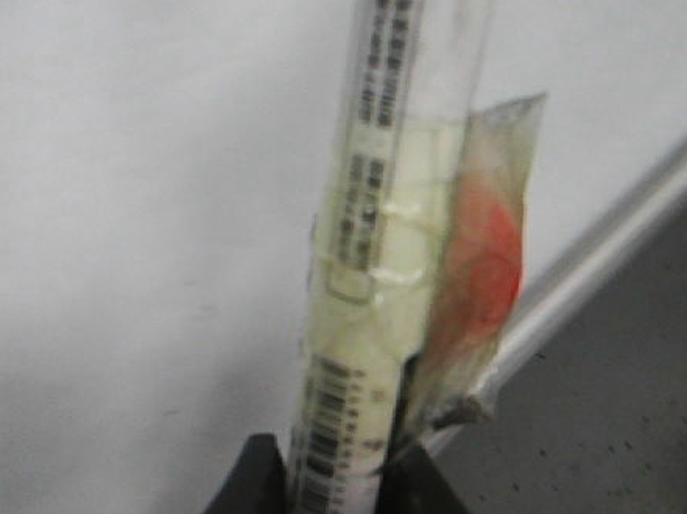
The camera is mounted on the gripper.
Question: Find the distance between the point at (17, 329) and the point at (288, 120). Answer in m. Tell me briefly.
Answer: The estimated distance from the point at (288, 120) to the point at (17, 329) is 0.071 m.

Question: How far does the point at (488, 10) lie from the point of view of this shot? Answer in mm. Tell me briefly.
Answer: The distance between the lens and the point at (488, 10) is 79 mm.

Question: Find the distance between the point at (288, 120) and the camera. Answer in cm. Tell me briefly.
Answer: Measured from the camera, the point at (288, 120) is 16.8 cm away.

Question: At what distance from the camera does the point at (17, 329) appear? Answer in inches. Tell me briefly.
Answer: Relative to the camera, the point at (17, 329) sits at a depth of 6.1 in.

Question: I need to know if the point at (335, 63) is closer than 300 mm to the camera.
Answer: Yes.

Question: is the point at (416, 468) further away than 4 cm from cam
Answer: Yes.

